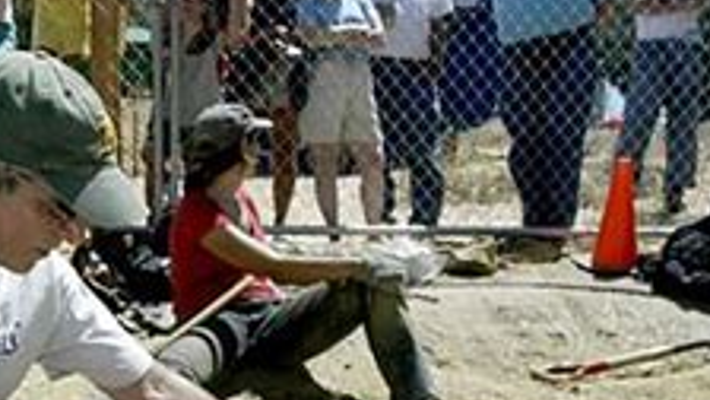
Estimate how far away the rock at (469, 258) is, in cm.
645.3
